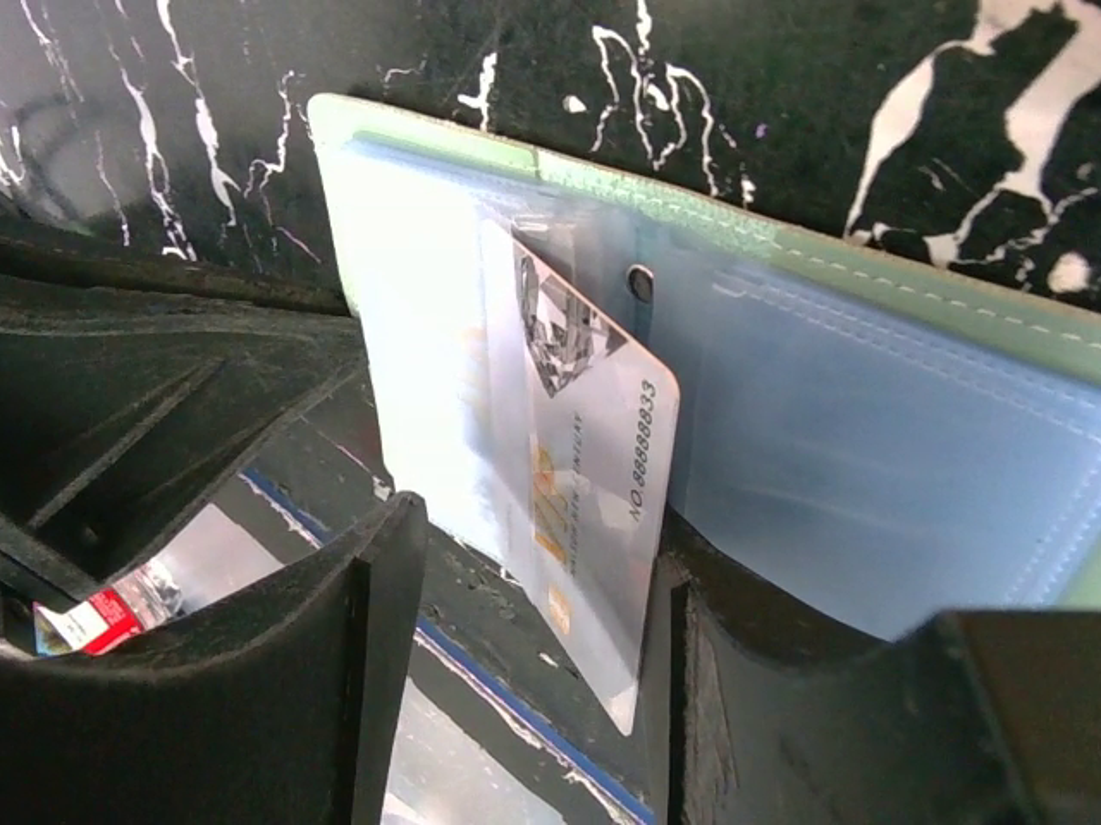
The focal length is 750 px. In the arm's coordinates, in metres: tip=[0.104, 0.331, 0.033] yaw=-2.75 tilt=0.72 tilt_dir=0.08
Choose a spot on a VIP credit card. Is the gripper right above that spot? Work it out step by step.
VIP credit card: at (584, 391)
Where the gripper would land: (530, 501)
Offset right in the picture ≈ 0.015 m
Offset up in the picture ≈ 0.035 m
Picture right, in the arm's axes = (cos(yaw), sin(yaw)) = (cos(-2.75), sin(-2.75)) = (-0.924, -0.382)
Picture up, in the arm's axes = (-sin(yaw), cos(yaw)) = (0.382, -0.924)
Move = offset right * picture right + offset up * picture up = 0.015 * (-0.924, -0.382) + 0.035 * (0.382, -0.924) = (0.000, -0.038) m
New position = tip + move = (0.104, 0.331) + (0.000, -0.038) = (0.104, 0.293) m
Length of the move = sqrt(0.000^2 + (-0.038)^2) = 0.038 m
Lined up (within 0.02 m)? 0.038 >= 0.02, so no
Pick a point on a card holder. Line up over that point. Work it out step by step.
Card holder: at (964, 446)
Where the gripper would land: (530, 501)
Offset right in the picture ≈ 0.067 m
Offset up in the picture ≈ 0.042 m
Picture right, in the arm's axes = (cos(yaw), sin(yaw)) = (cos(-2.75), sin(-2.75)) = (-0.924, -0.382)
Picture up, in the arm's axes = (-sin(yaw), cos(yaw)) = (0.382, -0.924)
Move = offset right * picture right + offset up * picture up = 0.067 * (-0.924, -0.382) + 0.042 * (0.382, -0.924) = (-0.046, -0.064) m
New position = tip + move = (0.104, 0.331) + (-0.046, -0.064) = (0.058, 0.267) m
Length of the move = sqrt((-0.046)^2 + (-0.064)^2) = 0.079 m
Lined up to begin with (within 0.02 m)? 0.079 >= 0.02, so no
